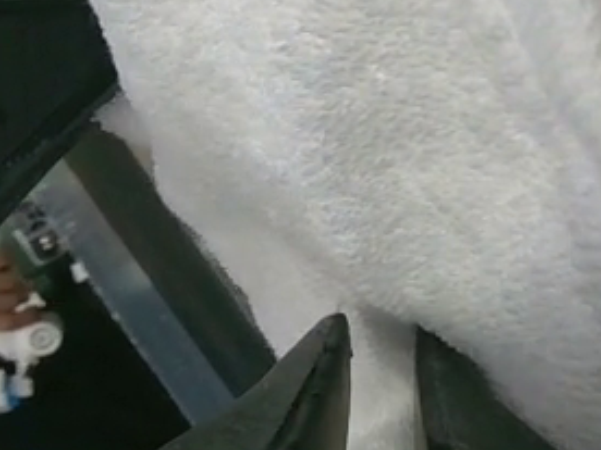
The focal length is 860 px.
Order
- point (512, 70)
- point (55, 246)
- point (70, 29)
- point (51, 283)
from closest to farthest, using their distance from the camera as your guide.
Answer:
point (512, 70), point (70, 29), point (55, 246), point (51, 283)

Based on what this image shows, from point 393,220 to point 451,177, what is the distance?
0.013 meters

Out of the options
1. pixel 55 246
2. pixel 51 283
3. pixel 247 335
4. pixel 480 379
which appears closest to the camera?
pixel 480 379

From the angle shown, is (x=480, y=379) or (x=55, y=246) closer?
(x=480, y=379)

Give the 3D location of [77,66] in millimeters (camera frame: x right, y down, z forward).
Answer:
(-44, -32, 177)

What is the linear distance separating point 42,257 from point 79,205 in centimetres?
38.5

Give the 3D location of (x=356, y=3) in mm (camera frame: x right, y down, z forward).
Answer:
(7, -27, 104)

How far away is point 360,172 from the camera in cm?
11.8

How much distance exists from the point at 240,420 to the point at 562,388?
4.1 centimetres

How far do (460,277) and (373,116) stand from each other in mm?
24

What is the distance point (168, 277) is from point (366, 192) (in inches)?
10.51

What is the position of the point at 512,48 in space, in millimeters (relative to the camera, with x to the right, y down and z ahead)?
(23, -19, 90)

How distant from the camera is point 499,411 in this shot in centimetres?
9.8

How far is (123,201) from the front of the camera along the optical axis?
365 millimetres

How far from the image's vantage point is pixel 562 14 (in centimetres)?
8.1

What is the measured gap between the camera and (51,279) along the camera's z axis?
1063mm

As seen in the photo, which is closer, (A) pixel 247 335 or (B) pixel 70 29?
(B) pixel 70 29

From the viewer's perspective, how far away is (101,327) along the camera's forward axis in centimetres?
106.8

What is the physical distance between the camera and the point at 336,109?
114mm

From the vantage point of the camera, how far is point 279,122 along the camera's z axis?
12.3 cm

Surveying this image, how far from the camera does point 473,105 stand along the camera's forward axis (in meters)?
0.100

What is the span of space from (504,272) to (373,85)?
2.9 centimetres
